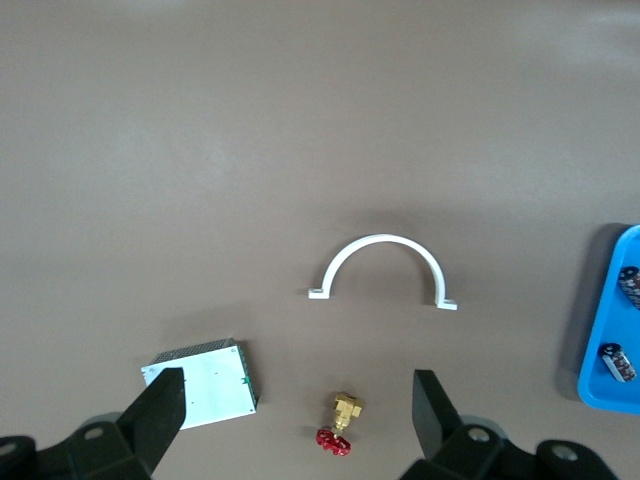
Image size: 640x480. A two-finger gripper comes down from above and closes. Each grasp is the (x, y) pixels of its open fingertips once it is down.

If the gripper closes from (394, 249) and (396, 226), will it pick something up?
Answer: Yes

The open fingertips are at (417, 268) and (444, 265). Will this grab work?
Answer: Yes

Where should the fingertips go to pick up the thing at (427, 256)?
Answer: [[387, 247], [390, 226]]

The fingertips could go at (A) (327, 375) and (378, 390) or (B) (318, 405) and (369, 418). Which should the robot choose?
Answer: B

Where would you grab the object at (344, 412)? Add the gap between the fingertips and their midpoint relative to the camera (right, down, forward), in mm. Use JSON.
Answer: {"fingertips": [[326, 412], [353, 423]], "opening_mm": 42, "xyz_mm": [24, 248, 550]}

